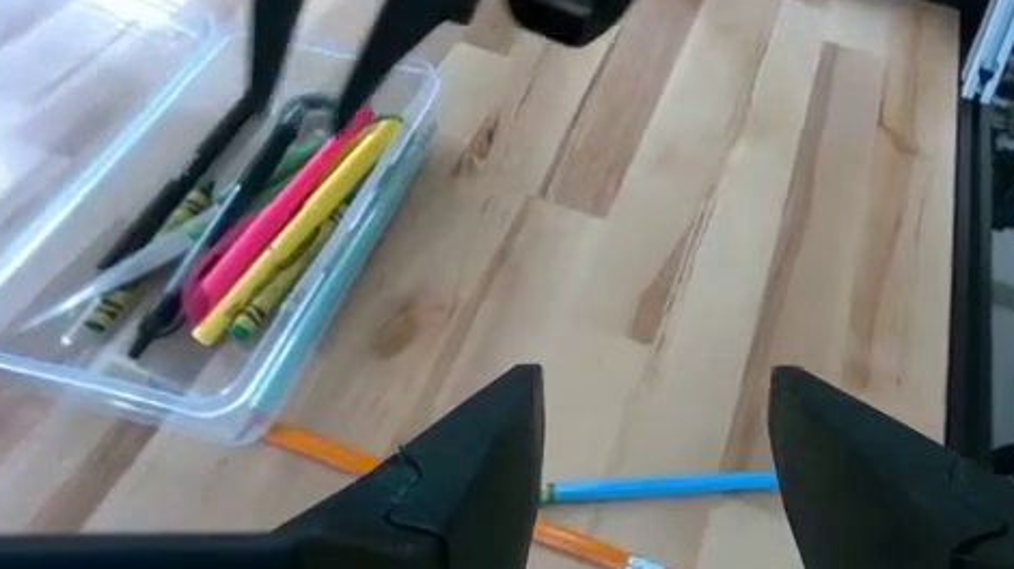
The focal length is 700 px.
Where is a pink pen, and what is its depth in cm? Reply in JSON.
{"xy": [201, 298], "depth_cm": 29.8}
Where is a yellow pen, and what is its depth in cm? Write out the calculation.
Location: (331, 192)
Edge pixels: (201, 343), (396, 119)
Size in the image = sqrt((396 - 201)**2 + (343 - 119)**2) = 297 px
Real size ~ 14.0 cm
Depth = focal length * real size / size in the image = 700 * 14.0 / 297 = 33.0 cm
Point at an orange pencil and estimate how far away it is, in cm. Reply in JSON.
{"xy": [298, 440], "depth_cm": 28.1}
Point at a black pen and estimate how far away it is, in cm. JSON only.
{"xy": [158, 322], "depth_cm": 29.7}
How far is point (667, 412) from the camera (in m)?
0.306
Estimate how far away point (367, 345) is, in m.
0.309
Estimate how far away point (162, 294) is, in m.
0.304
